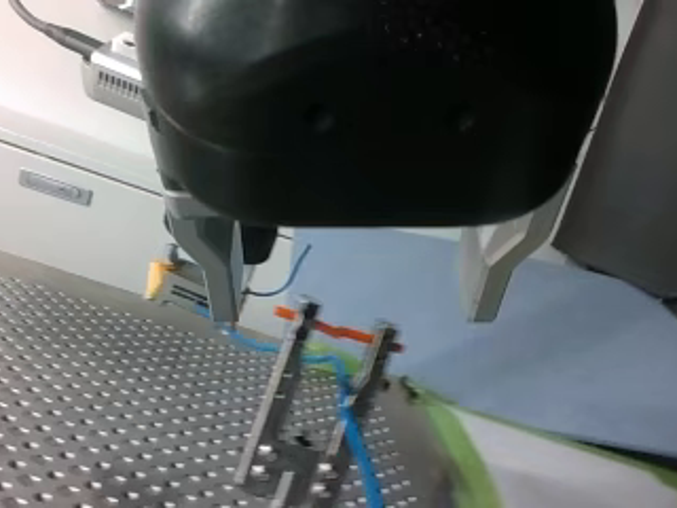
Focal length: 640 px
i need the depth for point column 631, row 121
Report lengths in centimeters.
122.1 centimeters.

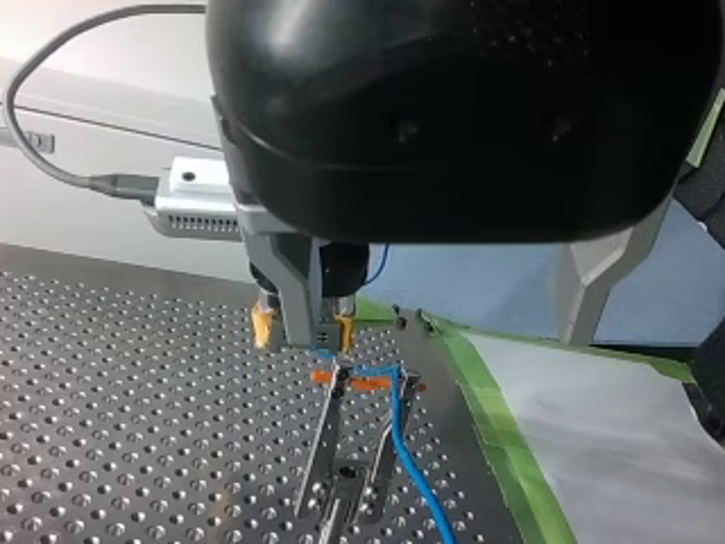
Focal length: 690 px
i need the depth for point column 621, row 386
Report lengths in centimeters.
71.1 centimeters.

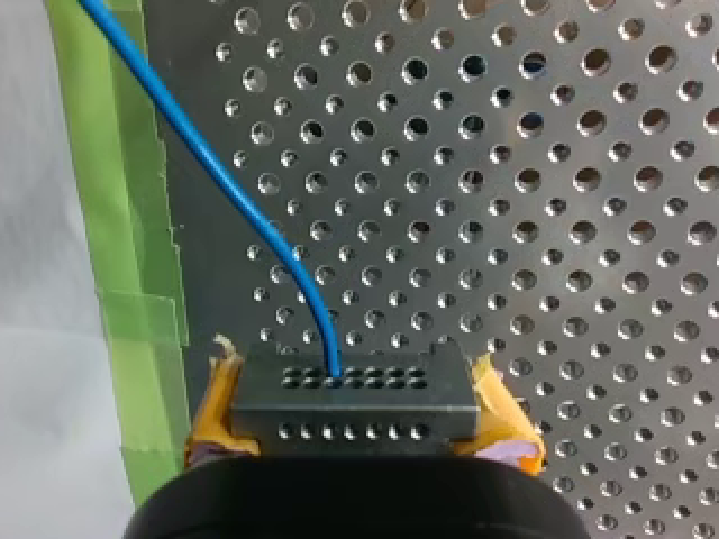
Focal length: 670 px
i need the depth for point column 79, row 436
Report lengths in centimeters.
35.6 centimeters.

